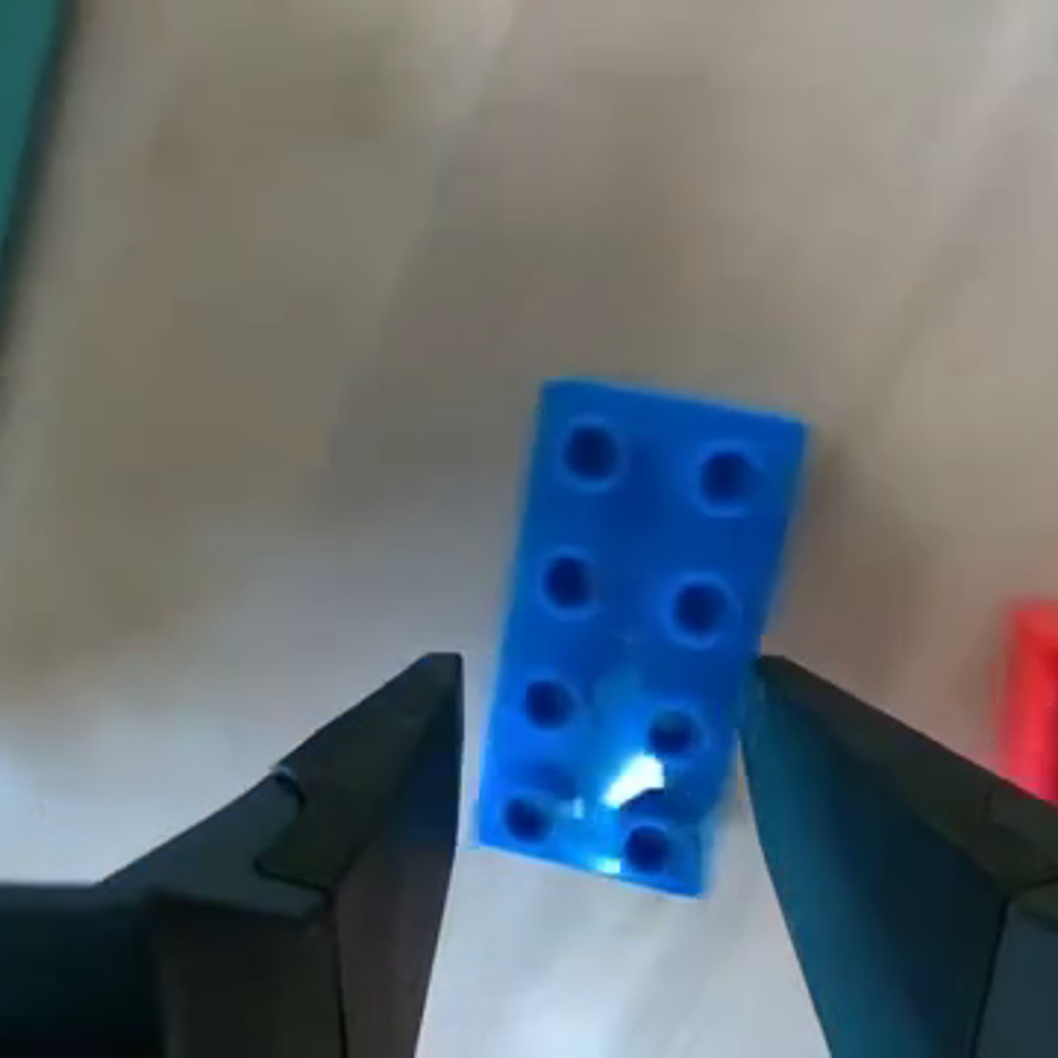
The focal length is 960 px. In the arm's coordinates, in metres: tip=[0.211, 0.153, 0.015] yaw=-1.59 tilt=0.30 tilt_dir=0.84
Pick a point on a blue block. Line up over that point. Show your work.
Blue block: at (665, 471)
Spot straight below the gripper: (625, 691)
Offset right in the picture ≈ 0.004 m
Offset up in the picture ≈ 0.026 m
Picture right, in the arm's axes = (cos(yaw), sin(yaw)) = (cos(-1.59), sin(-1.59)) = (-0.019, -1.000)
Picture up, in the arm's axes = (-sin(yaw), cos(yaw)) = (1.000, -0.019)
Move = offset right × picture right + offset up × picture up = 0.004 × (-0.019, -1.000) + 0.026 × (1.000, -0.019) = (0.026, -0.004) m
New position = tip + move = (0.211, 0.153) + (0.026, -0.004) = (0.237, 0.149) m
Length of the move = √(0.026² + (-0.004)²) = 0.026 m
Already lined up (within 0.02 m)? 0.026 ≥ 0.02, so no
